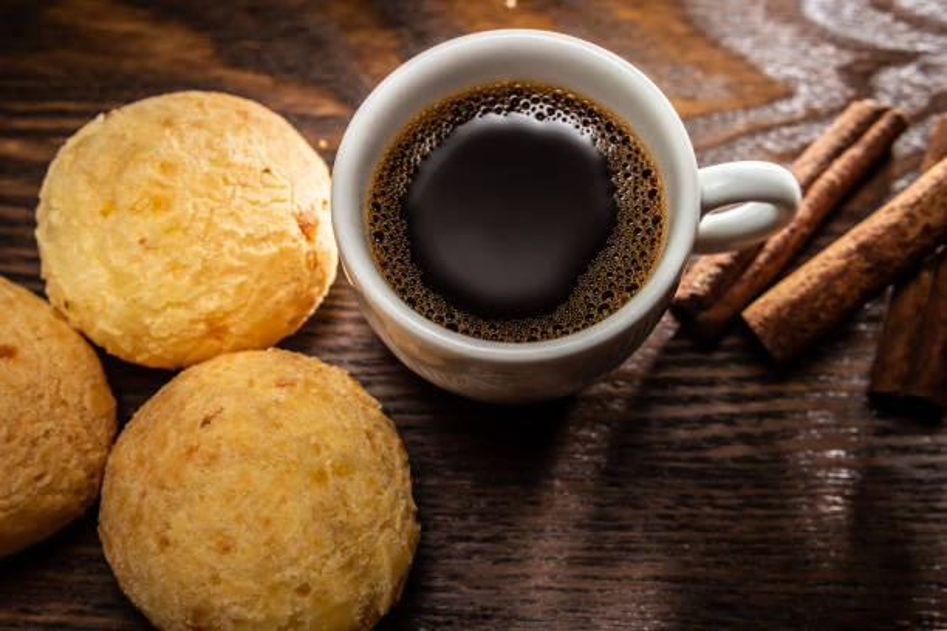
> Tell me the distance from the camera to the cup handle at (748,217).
23.3 cm
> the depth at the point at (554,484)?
26.7 cm
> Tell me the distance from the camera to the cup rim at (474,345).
21.7 cm
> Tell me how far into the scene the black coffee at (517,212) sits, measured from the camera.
24.5 cm
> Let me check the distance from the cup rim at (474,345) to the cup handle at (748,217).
5.8 cm
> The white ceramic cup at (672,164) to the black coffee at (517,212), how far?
3.4 cm
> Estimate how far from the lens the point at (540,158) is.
24.8 cm
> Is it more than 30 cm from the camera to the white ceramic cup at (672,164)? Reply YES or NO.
NO
